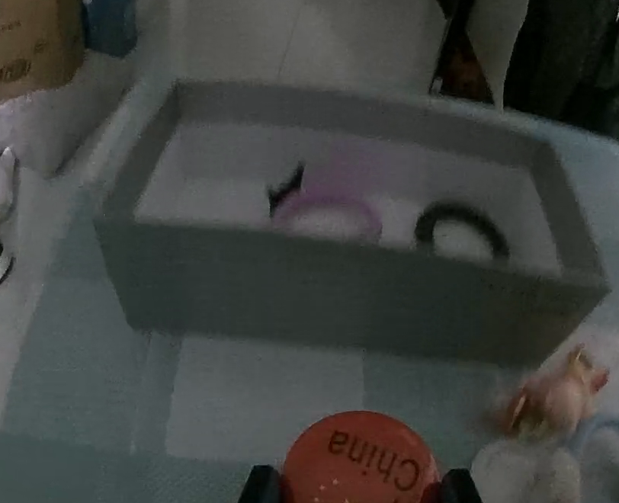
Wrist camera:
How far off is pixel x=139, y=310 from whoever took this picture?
0.176m
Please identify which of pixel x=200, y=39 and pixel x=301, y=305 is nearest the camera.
pixel x=301, y=305
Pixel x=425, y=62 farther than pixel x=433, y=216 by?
1.111m
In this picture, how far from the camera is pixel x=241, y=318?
0.175m
